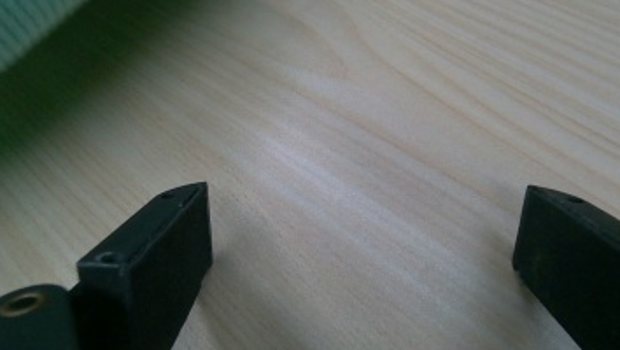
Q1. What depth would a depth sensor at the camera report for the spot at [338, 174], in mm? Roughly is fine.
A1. 115

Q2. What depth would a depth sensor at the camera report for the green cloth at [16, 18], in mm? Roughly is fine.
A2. 106

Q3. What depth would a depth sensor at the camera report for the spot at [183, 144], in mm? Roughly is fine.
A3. 122

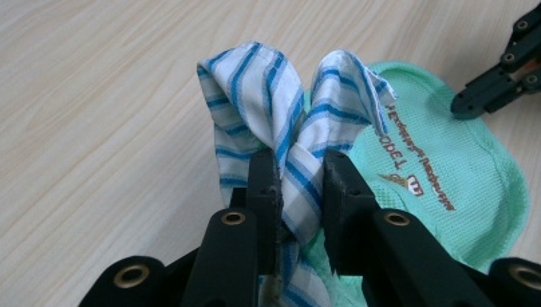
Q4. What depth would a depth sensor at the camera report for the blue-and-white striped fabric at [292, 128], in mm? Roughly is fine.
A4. 107

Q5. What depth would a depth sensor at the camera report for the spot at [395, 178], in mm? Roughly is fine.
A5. 212

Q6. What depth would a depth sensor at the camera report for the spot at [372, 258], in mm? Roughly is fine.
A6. 70

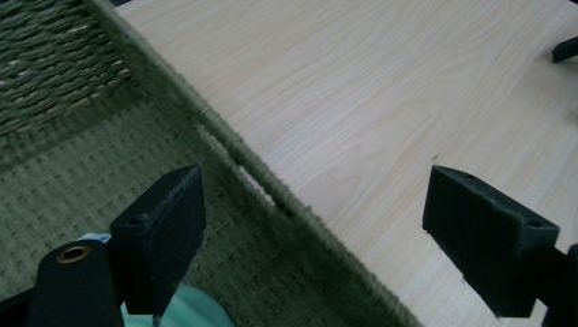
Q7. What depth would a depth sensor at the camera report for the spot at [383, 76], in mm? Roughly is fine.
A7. 334

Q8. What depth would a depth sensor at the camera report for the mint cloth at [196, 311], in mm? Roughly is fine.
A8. 193

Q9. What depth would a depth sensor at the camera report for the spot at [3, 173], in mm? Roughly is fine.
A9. 252

